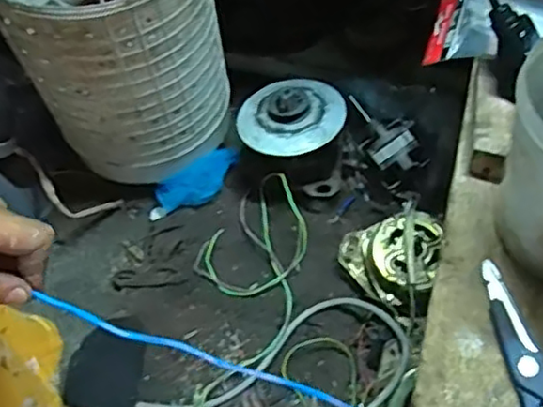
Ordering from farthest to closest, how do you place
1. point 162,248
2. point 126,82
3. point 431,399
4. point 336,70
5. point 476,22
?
point 336,70 > point 162,248 > point 126,82 > point 476,22 > point 431,399

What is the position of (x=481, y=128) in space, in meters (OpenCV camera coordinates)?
(0.193, -0.068, 0.562)

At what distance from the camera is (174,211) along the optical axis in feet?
3.10

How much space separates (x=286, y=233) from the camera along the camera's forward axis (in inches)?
36.39

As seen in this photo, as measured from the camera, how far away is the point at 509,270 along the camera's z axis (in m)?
0.52

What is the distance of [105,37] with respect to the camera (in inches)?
27.17

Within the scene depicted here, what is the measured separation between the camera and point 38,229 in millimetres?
379

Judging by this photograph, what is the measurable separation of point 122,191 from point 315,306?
0.34 meters

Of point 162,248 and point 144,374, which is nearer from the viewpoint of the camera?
point 144,374

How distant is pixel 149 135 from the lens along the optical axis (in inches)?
33.59

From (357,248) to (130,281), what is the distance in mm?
313

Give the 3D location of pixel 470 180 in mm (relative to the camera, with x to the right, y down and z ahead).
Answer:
(185, -21, 574)

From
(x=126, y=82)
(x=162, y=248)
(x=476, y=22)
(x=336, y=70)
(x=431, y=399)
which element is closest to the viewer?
(x=431, y=399)

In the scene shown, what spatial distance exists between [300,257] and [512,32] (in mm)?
433

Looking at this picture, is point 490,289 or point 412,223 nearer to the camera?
point 490,289

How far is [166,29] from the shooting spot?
2.380 ft

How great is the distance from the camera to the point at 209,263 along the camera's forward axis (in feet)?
2.95

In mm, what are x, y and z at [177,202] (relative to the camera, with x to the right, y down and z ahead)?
(-134, -4, 945)

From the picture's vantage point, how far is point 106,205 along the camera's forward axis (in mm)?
946

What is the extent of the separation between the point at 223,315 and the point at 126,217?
233 millimetres

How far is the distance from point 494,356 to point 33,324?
1.336ft

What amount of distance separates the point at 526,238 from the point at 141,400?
0.53 meters

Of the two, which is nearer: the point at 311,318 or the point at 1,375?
the point at 1,375
